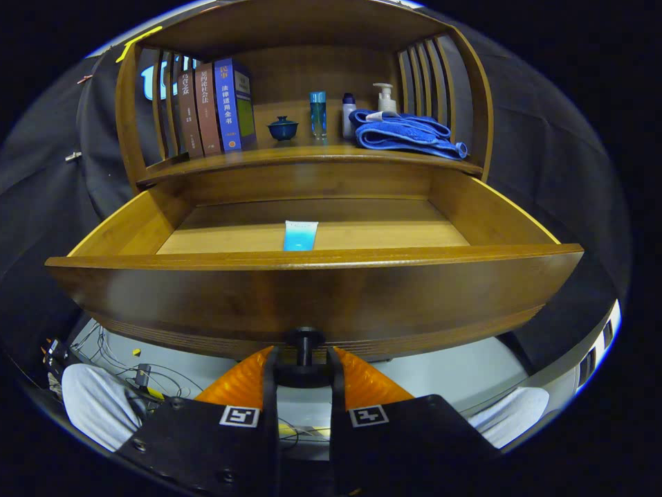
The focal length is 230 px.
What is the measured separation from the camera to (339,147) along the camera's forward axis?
0.328 metres

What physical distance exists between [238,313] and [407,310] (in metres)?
0.098

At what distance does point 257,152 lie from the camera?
0.309 meters

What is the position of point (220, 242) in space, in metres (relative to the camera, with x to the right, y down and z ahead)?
(-0.156, -0.011, 0.293)

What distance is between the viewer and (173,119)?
28.8 centimetres

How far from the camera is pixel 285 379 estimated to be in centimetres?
9.7

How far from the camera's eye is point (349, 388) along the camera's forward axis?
0.275 feet

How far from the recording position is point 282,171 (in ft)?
1.230

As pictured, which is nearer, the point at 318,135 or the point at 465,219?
the point at 465,219

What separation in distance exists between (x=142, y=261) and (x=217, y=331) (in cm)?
7.1

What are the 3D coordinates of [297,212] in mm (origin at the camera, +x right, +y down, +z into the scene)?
(-54, -68, 370)

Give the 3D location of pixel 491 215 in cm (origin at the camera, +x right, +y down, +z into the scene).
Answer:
(21.4, -5.2, 24.2)

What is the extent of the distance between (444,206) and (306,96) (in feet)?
1.494

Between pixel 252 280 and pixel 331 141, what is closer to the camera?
pixel 252 280

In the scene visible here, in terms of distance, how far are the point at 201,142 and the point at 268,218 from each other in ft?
0.837

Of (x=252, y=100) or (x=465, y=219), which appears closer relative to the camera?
(x=465, y=219)

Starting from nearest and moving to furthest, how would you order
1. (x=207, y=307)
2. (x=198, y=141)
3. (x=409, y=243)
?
(x=207, y=307) → (x=409, y=243) → (x=198, y=141)

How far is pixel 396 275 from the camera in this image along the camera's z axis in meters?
0.107

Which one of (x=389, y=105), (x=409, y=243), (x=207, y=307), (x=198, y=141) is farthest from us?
(x=389, y=105)

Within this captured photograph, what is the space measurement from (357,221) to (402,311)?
23.8 cm

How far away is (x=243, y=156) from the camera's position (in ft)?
0.937

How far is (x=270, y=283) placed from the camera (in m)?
0.105

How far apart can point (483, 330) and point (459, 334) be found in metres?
0.027
